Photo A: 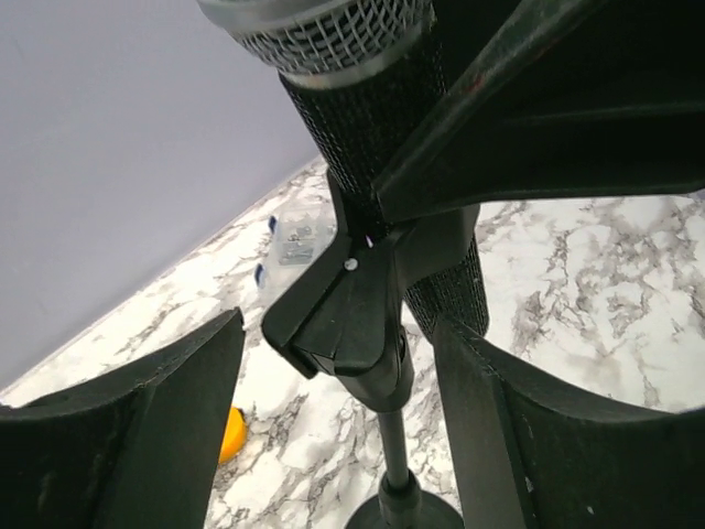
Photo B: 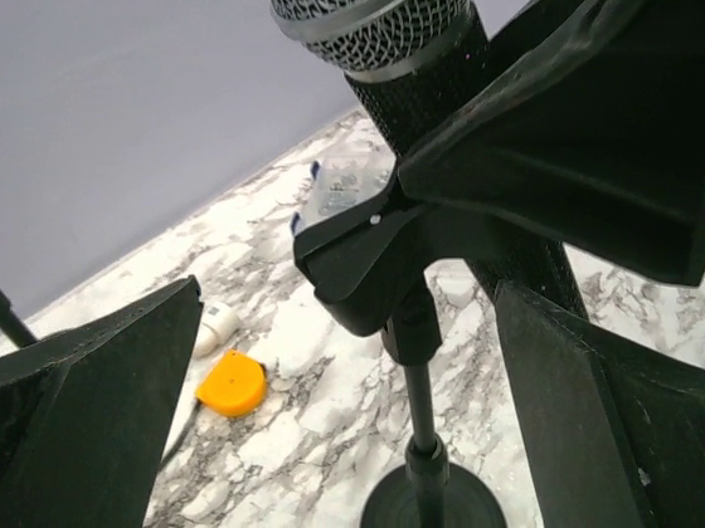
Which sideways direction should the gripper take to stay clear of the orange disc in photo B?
right
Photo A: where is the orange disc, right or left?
left
